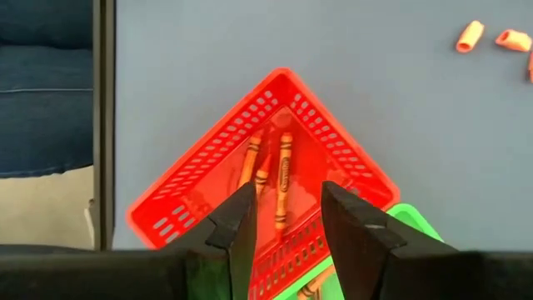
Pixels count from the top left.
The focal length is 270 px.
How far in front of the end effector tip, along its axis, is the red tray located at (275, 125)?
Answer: 123 millimeters
